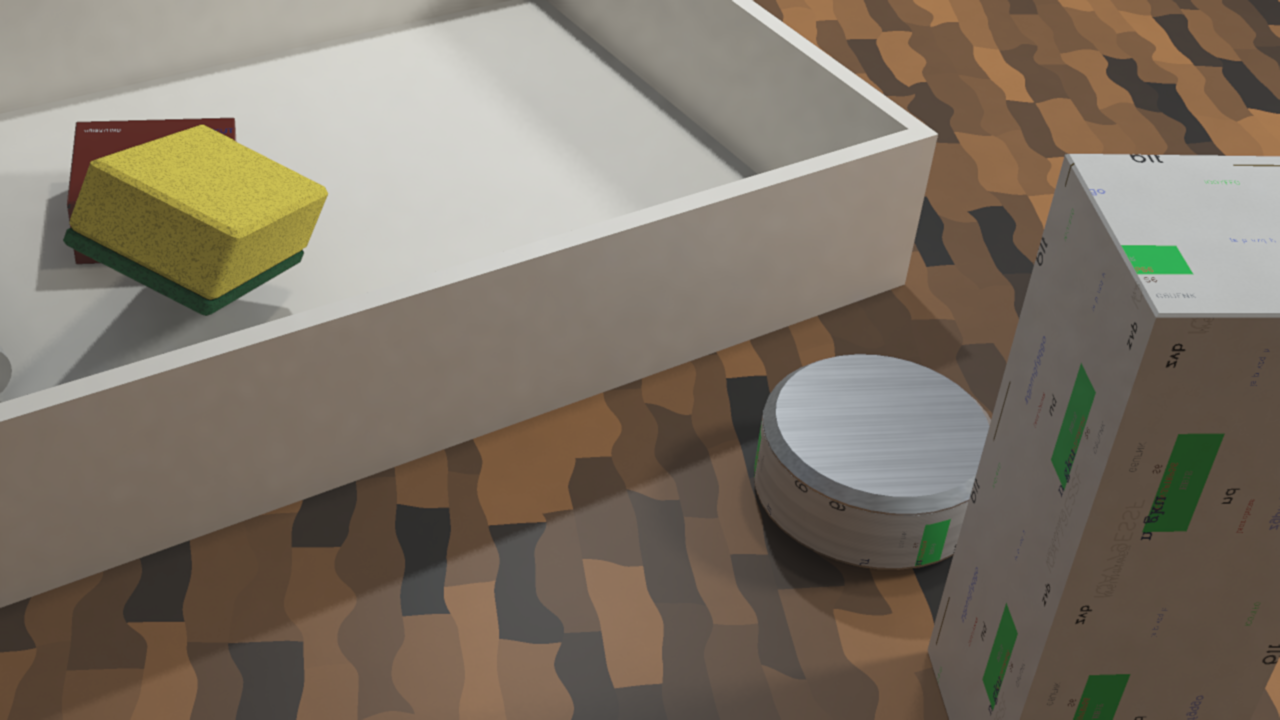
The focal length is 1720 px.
**Question:** Please report the distance between the lens and point [953, 328]. I need it in millimeters.
**Answer:** Along the camera's viewing axis, point [953, 328] is 716 millimeters out.

**Question:** Please report the distance between the lens and point [1252, 146]. I need it in millimeters.
**Answer:** Along the camera's viewing axis, point [1252, 146] is 856 millimeters out.

**Question:** Please report the distance between the lens and point [618, 630]. I need it in millimeters.
**Answer:** Along the camera's viewing axis, point [618, 630] is 569 millimeters out.

